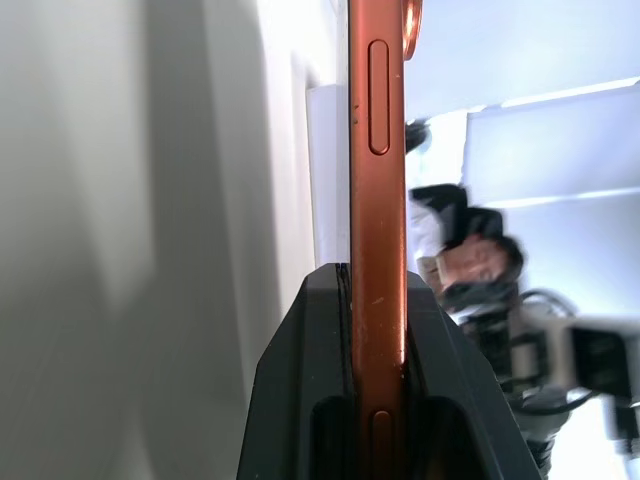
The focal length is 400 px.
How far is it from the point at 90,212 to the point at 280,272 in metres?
0.101

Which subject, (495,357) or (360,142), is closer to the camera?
(360,142)

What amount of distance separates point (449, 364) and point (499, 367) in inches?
9.02

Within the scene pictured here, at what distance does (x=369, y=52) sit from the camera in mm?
66

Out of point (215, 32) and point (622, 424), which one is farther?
point (622, 424)

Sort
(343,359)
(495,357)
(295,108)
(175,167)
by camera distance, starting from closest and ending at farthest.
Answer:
(343,359), (175,167), (295,108), (495,357)

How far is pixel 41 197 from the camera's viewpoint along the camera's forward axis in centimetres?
6.3

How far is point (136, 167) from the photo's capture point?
0.276 ft

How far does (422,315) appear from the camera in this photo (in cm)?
7.3

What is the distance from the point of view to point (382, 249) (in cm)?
6.3

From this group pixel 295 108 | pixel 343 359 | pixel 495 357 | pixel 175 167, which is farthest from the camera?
pixel 495 357

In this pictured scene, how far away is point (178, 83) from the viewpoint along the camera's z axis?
0.335ft

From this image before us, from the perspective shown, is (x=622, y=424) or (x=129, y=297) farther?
(x=622, y=424)

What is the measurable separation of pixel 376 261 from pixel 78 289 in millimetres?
52

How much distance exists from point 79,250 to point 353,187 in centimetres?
4.9

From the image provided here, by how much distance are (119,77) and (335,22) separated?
0.289 metres

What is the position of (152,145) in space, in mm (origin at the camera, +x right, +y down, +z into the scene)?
(-39, -22, 90)

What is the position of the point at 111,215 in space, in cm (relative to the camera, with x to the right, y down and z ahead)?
(-4.1, -0.5, 7.6)

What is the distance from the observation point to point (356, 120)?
6.6 cm

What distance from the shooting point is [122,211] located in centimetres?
7.9

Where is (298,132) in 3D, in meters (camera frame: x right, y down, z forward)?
(-0.012, -0.057, 0.206)

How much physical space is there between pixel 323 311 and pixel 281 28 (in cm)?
16.3

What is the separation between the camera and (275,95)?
172 mm
